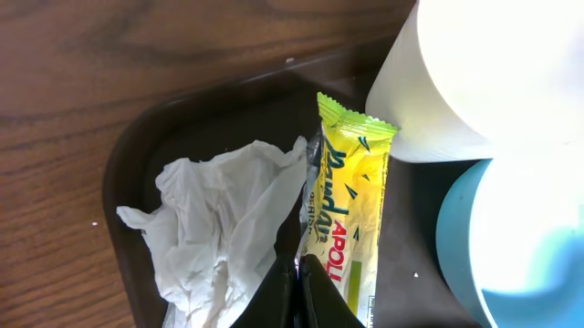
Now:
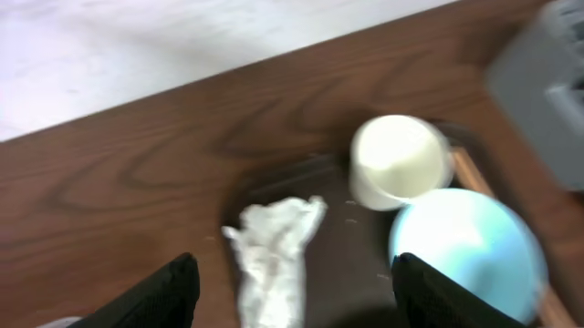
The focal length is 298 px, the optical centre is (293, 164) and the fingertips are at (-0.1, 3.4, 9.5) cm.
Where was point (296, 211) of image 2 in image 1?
[264, 169]
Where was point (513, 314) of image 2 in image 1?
out of view
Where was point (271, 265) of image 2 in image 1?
[216, 280]
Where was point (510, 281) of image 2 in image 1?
out of view
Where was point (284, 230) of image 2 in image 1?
[238, 206]
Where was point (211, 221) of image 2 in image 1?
[94, 192]
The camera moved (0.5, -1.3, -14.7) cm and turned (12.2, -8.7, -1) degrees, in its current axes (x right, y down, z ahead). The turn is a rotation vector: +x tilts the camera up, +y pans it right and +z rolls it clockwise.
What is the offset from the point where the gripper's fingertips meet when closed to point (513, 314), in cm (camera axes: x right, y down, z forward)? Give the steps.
Same point in image 1: out of view, so can't triangulate
Estimated depth ~ 23.8 cm
Right of the camera ~ 17.8 cm
Down from the camera ~ 12.2 cm
Offset = (right, down, depth) - fingertips = (17.8, 12.2, 23.8) - (-0.1, 3.4, 9.5) = (17.9, 8.8, 14.3) cm
Is that point where the fingertips would close? no
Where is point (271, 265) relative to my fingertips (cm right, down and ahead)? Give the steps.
Same point in image 1: (216, 280)
Lens distortion: small
With the camera's turn undone = (216, 280) rotated by (-12.2, 8.7, 1) degrees = (254, 355)
Disparity in y = 355 - 265 = 90 px
Pixels from centre = 355 - 164 = 191 px
Depth = (focal length * move down - pixels from centre * move ahead) / disparity = (298 * (-1.3) - 191 * (-14.7)) / 90 = (-387.4 - (-2807.7)) / 90 = 2420.3 / 90 = 26.9 cm
Right of the camera = (x - centre x) * depth / focal length = (271 - 293) * 26.9 / 298 = -2.0 cm
Down from the camera = (y - centre y) * depth / focal length = (265 - 164) * 26.9 / 298 = 9.1 cm
Offset = (right, down, depth) - fingertips = (-2.0, 9.1, 26.9) - (-0.1, 3.4, 9.5) = (-1.9, 5.7, 17.4) cm
Is that point where the fingertips would close? no
